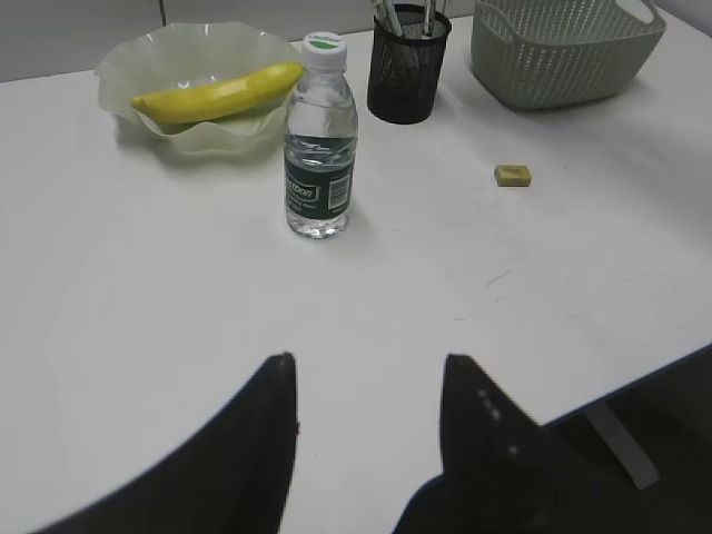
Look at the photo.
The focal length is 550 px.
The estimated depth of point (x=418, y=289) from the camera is 0.461 m.
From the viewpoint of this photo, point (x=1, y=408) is 0.363 m away.
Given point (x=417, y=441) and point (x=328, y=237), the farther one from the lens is point (x=328, y=237).
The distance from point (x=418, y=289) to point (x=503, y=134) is 0.263 m.
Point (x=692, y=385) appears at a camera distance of 1.181 m.
